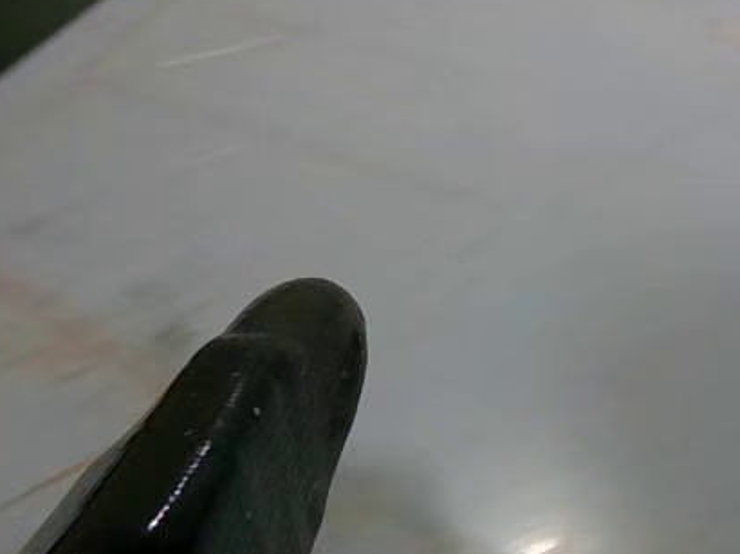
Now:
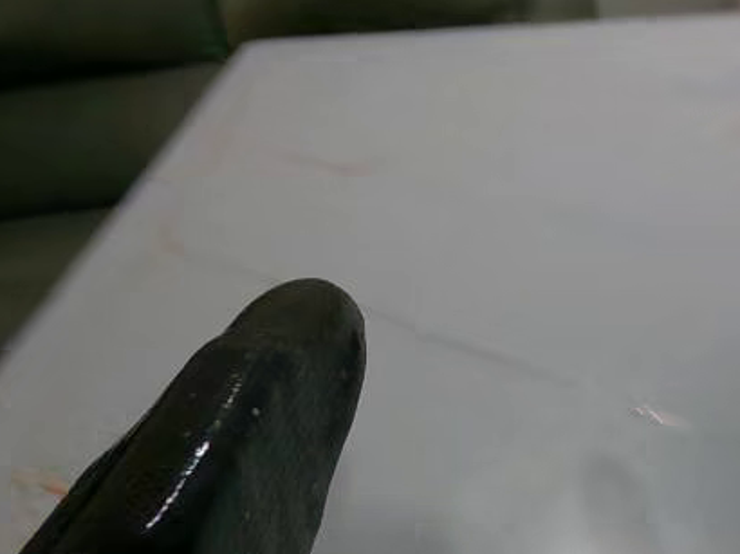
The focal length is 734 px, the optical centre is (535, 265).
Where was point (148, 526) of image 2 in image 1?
on the gripper
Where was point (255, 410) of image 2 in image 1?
on the gripper
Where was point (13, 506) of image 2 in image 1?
out of view
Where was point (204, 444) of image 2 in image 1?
on the gripper
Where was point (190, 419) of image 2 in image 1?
on the gripper
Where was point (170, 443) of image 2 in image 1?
on the gripper
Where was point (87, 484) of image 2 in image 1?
on the gripper
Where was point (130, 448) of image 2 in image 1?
on the gripper
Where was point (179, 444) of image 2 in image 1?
on the gripper
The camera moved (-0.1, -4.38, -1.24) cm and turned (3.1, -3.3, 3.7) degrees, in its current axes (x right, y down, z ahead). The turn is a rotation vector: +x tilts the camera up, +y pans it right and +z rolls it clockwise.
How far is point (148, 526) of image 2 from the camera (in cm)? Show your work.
Match in image 1: it moves with the camera, so can't triangulate
Depth by eye ~ 5.7 cm
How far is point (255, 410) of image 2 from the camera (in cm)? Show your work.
Match in image 1: it moves with the camera, so can't triangulate
Depth by eye ~ 6.8 cm
